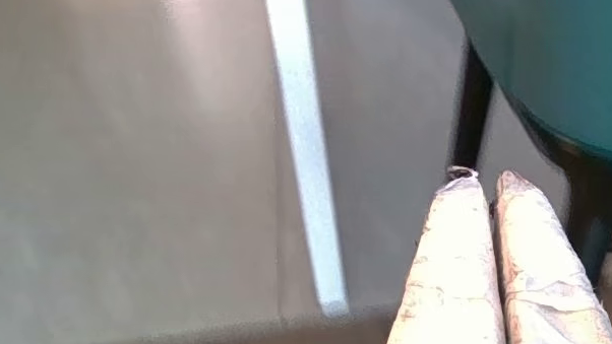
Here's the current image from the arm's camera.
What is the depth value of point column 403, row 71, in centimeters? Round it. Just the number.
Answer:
165
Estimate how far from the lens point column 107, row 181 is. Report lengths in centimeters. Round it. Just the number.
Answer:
140
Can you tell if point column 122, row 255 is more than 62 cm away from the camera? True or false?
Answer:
true
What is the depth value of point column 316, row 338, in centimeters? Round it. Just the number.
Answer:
100
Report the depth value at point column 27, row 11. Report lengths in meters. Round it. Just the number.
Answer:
2.16
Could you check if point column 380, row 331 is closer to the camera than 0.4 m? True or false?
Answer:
false
